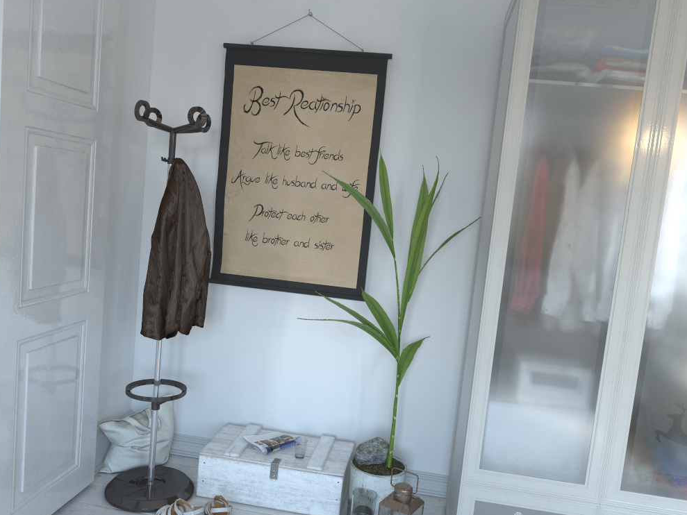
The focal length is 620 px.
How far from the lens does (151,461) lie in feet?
8.75

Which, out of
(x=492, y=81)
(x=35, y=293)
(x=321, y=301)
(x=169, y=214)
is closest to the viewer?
(x=35, y=293)

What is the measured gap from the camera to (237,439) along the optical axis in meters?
2.80

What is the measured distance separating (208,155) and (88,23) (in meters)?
0.83

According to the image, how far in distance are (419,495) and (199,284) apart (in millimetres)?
1435

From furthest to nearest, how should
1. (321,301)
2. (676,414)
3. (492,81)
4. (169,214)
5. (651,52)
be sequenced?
(676,414), (321,301), (492,81), (169,214), (651,52)

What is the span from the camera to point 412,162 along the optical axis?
2.85m

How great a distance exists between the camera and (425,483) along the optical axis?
2.93 meters

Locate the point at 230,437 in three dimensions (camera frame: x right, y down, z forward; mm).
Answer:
(-524, 840, 2856)

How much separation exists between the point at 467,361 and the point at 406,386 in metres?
0.45

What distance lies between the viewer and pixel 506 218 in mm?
2080

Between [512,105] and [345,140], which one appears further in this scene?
[345,140]

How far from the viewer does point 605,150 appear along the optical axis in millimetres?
4489

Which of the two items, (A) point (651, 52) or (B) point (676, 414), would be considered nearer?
(A) point (651, 52)

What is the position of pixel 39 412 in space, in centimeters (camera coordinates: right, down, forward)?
(-111, 57, 225)

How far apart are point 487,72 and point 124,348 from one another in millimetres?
2155

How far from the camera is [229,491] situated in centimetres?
266

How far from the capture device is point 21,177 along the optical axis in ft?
6.63

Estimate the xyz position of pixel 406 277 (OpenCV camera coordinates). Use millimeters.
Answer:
(254, 81, 2496)

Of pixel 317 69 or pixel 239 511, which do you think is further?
pixel 317 69

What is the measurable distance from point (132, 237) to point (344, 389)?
4.15 ft

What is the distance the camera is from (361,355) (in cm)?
295

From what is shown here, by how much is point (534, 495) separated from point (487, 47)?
188cm
